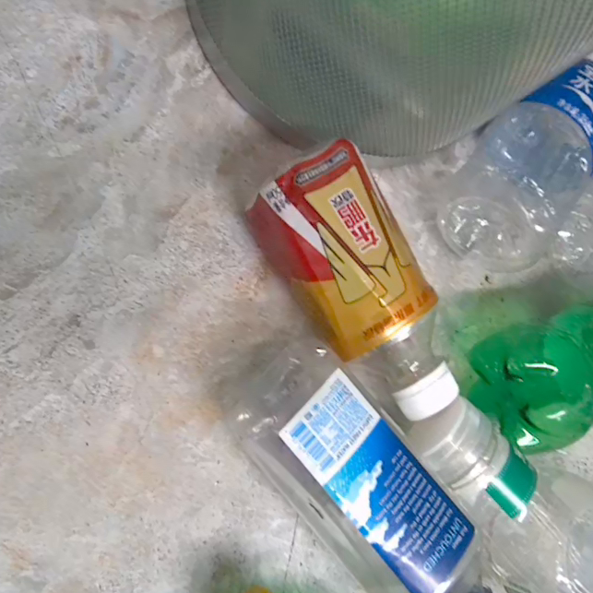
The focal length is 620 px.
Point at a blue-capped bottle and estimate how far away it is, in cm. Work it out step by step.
Location: (314, 432)
Opposite edges: (337, 554), (431, 475)
Span in the image = sqrt((431 - 337)^2 + (554 - 475)^2) = 123 px
Actual span ≈ 5.4 cm
Distance = focal length * actual span / span in the image = 620 * 5.4 / 123 = 27.2 cm
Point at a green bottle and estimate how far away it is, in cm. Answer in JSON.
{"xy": [560, 375], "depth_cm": 30.6}
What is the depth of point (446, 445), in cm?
29.4
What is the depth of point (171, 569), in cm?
29.0
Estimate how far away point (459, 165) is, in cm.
39.6
